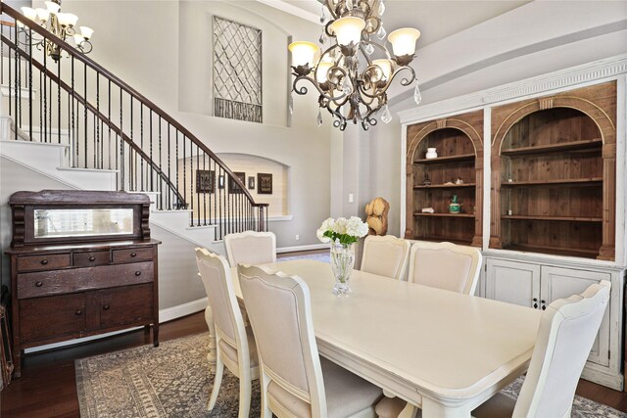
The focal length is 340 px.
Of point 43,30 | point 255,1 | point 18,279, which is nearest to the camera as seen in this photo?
point 18,279

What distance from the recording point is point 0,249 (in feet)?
8.98

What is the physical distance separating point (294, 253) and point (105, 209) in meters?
5.02

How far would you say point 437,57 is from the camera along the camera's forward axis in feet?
12.1

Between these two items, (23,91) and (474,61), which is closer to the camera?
(474,61)

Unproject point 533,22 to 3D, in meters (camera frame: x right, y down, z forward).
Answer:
(1.89, -1.61, 2.92)

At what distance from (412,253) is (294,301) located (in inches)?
60.4

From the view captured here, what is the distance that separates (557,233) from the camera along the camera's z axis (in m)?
3.14

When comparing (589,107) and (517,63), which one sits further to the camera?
(517,63)

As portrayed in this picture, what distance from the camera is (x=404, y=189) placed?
394 centimetres

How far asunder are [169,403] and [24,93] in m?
4.57

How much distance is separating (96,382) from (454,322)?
96.6 inches

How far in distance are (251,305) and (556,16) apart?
330 cm

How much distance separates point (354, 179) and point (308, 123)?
161 inches

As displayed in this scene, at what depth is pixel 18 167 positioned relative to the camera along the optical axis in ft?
9.16

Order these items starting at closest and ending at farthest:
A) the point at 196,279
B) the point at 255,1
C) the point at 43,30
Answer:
1. the point at 43,30
2. the point at 196,279
3. the point at 255,1

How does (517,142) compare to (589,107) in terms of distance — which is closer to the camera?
(589,107)

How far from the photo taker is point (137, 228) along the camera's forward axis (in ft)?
10.7

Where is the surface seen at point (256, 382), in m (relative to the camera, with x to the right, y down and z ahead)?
(-0.43, 1.29, 2.52)

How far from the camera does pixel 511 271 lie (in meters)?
2.96

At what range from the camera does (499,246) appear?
3113mm

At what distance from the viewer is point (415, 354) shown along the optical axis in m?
1.22

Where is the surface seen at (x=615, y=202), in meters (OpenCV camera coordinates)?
(2.17, -0.05, 2.43)
